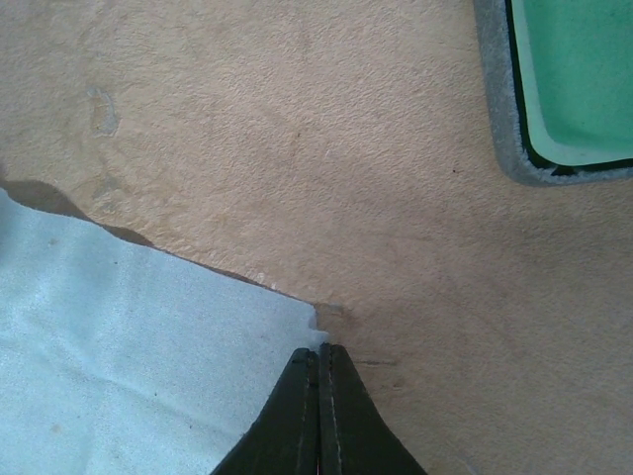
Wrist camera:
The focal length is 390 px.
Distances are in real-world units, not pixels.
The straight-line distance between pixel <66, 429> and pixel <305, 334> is 3.1 inches.
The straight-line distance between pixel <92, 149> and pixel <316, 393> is 3.5 inches.
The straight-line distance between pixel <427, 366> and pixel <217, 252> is 2.4 inches.
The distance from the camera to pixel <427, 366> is 3.7 inches.
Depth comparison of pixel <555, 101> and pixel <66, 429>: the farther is pixel <66, 429>.
